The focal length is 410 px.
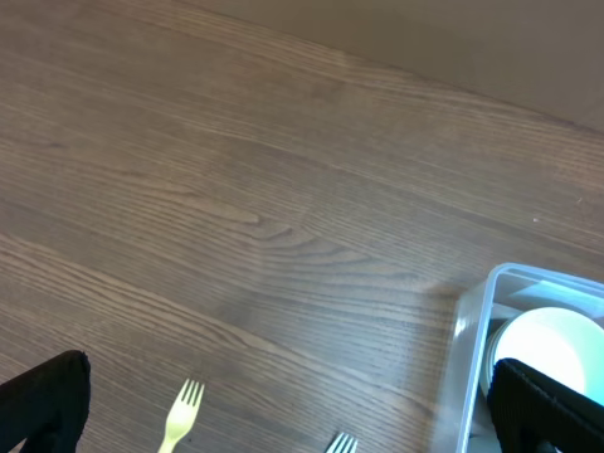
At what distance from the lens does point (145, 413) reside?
0.397 metres

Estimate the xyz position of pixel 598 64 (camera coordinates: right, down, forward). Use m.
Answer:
(0.308, -0.168, 0.427)

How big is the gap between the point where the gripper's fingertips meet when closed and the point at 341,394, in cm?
34.5

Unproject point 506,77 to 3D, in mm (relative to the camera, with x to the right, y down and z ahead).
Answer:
(242, -177, 486)

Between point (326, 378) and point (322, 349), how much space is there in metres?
0.028

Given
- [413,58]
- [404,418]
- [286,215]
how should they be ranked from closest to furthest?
[404,418] → [286,215] → [413,58]

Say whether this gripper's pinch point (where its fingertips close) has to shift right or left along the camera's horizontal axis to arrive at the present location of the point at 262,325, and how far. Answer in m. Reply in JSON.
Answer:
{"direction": "left", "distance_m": 0.039}

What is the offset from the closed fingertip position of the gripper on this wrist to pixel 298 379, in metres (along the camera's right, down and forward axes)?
(-0.001, 0.121, 0.317)

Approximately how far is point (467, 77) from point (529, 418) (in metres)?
0.507

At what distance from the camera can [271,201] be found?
0.472 m

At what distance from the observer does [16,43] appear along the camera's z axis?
20.89 inches

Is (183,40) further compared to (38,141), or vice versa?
(183,40)

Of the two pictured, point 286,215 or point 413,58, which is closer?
point 286,215

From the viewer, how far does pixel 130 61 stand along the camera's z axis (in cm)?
52.8

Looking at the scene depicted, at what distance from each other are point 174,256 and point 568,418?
0.421m

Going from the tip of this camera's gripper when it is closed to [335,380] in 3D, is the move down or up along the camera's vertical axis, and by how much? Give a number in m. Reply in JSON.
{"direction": "down", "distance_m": 0.122}

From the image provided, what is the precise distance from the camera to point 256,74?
527 millimetres

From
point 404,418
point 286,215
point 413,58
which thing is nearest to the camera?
point 404,418

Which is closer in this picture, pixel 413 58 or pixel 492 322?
pixel 492 322

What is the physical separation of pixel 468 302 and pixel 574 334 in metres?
0.095

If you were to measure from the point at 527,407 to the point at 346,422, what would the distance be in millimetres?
357

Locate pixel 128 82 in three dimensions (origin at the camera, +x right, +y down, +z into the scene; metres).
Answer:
(-0.222, -0.184, 0.517)

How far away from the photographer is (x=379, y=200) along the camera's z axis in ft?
1.564

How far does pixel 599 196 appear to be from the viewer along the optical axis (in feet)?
1.596

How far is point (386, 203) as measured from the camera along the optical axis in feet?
1.561

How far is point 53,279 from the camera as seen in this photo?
1.424 ft

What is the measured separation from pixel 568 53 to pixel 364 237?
28.6cm
